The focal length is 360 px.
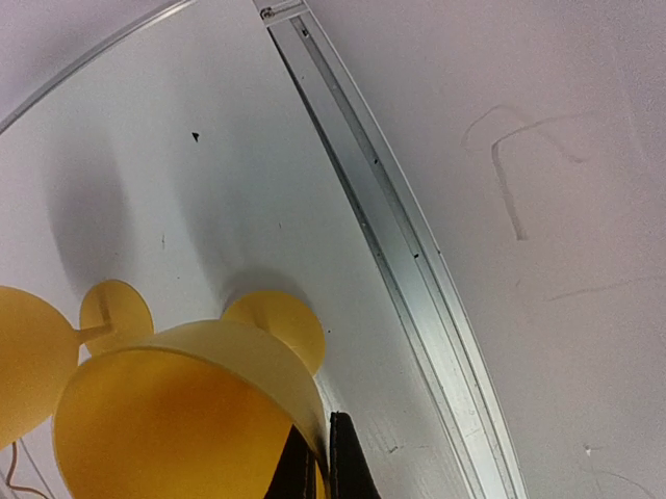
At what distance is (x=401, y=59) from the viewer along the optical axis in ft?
0.562

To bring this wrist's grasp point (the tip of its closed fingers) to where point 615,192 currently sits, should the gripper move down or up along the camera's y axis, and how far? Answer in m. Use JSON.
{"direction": "up", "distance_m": 0.069}

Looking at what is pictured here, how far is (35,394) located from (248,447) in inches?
3.99

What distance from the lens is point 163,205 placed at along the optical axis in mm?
249

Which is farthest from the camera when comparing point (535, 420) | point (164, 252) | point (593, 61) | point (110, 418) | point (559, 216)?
point (164, 252)

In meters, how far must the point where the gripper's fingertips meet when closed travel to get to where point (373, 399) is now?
0.165

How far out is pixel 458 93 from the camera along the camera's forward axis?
5.45 inches

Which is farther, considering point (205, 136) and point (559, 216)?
point (205, 136)

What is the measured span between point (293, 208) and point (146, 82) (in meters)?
0.169

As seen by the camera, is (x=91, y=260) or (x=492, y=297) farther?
(x=91, y=260)

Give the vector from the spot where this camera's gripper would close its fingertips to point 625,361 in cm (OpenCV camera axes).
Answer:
(11.1, -1.1, 0.1)

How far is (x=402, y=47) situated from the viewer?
16.2 centimetres

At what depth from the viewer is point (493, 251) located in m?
0.175

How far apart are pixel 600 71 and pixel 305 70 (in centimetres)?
23.9

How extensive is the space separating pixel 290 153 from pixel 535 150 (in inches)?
6.87

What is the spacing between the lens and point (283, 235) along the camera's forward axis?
247mm

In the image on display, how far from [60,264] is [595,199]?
13.83 inches

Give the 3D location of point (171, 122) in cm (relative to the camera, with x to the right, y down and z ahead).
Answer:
(-12.1, -10.0, 25.0)

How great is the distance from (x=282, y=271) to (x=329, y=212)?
52 millimetres

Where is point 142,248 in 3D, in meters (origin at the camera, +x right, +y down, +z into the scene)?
(-0.140, -0.001, 0.248)

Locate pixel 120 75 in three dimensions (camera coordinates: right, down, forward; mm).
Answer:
(-180, -153, 252)

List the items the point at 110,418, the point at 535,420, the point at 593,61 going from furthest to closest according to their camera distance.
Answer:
the point at 535,420 → the point at 110,418 → the point at 593,61

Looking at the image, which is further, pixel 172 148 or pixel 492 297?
pixel 172 148

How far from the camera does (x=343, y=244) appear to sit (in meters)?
0.246

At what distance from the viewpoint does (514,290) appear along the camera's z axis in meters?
0.167

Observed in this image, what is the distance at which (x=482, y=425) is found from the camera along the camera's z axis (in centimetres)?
25.7

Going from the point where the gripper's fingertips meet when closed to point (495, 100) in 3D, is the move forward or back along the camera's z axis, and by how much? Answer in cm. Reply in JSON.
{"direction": "forward", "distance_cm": 2.3}
